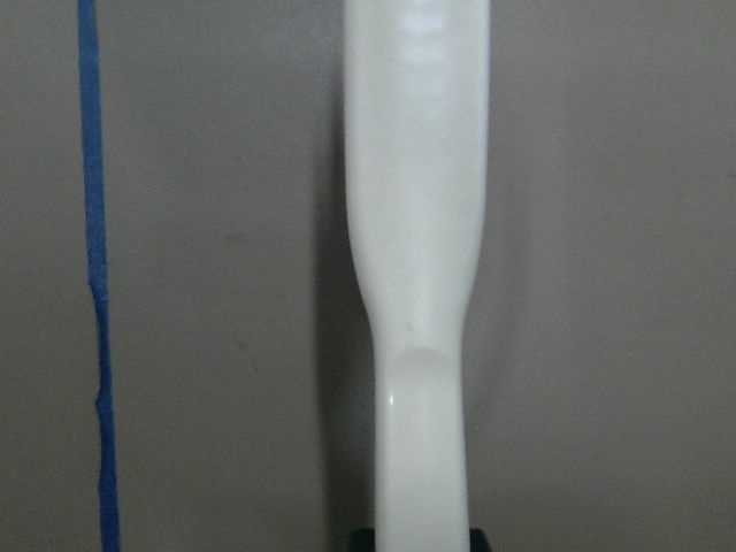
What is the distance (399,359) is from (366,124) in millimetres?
68

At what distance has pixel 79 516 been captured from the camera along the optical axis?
11.32 inches

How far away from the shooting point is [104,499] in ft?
0.943

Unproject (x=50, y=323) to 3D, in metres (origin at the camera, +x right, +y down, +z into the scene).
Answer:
(-0.167, 0.026, 0.278)

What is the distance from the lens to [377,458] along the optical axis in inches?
5.92

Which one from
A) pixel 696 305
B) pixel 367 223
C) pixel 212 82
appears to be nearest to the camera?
pixel 367 223

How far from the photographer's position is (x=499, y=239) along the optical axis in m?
0.289

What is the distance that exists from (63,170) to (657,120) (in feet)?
1.032

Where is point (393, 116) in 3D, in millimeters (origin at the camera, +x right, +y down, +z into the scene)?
(7, -45, 152)

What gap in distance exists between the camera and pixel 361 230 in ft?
0.510

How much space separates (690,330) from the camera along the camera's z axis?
0.301m

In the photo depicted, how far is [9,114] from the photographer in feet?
0.875

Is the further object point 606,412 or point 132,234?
point 606,412

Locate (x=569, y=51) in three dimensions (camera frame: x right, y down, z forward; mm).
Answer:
(106, -119, 282)

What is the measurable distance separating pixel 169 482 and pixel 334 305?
13.2 cm

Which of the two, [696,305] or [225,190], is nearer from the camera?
[225,190]

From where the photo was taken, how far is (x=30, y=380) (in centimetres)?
28.0

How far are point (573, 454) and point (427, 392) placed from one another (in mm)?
196

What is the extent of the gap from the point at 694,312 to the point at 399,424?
0.233 metres

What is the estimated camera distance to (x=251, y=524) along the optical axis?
0.294m

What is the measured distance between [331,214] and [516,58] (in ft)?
0.420

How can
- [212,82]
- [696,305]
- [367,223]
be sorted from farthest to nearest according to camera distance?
1. [696,305]
2. [212,82]
3. [367,223]

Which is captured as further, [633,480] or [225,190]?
[633,480]
